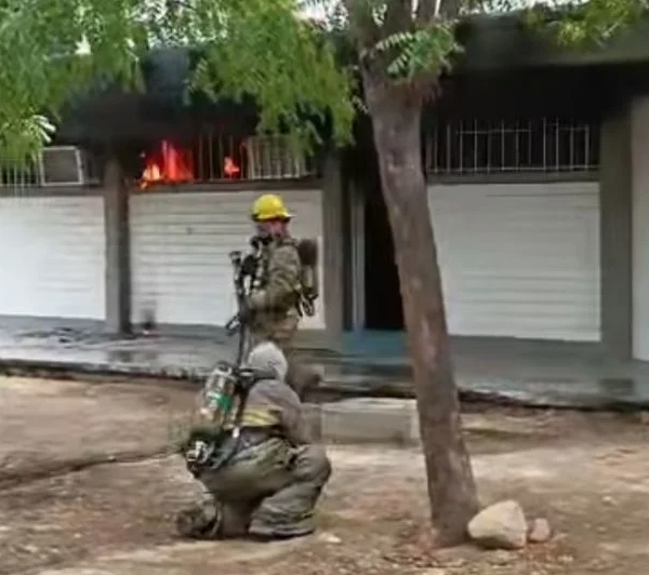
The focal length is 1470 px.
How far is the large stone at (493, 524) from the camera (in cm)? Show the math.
Opposite edges: (467, 525), (528, 525)
Real span ~ 28.8 cm
Span in the image = 528 - 467 = 61 px
Depth = focal length * real span / span in the image = 1470 * 28.8 / 61 = 694.0 cm
